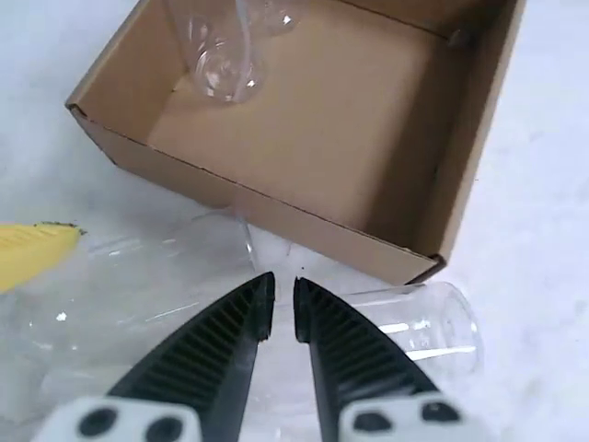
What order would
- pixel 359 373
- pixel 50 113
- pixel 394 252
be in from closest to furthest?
pixel 359 373 < pixel 394 252 < pixel 50 113

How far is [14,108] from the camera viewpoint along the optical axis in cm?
22.3

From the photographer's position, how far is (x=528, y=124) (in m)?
0.236

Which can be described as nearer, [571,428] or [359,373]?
[359,373]

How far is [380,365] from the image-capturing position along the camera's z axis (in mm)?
93

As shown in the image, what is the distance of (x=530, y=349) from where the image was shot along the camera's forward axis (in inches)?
7.68

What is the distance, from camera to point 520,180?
224mm

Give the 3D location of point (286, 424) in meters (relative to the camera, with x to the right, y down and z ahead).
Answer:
(-0.007, 0.090, 0.183)

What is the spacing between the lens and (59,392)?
0.180 meters

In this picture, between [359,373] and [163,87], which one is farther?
[163,87]

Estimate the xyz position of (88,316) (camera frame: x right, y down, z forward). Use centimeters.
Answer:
(-9.9, 4.4, 19.4)

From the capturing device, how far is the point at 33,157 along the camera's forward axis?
0.699ft

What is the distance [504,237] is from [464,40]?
0.125 metres

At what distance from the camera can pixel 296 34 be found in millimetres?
250

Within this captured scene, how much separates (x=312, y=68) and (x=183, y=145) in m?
0.088

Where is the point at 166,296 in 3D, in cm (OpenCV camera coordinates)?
(-6.6, 3.6, 20.0)

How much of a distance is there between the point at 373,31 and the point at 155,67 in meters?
0.133

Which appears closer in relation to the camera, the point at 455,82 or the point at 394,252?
the point at 394,252

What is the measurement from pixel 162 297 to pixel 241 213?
5.5 cm

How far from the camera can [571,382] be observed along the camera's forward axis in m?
0.192

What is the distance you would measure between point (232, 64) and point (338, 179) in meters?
0.087

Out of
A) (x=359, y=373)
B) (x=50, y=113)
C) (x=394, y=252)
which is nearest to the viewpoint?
(x=359, y=373)

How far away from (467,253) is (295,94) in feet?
0.420
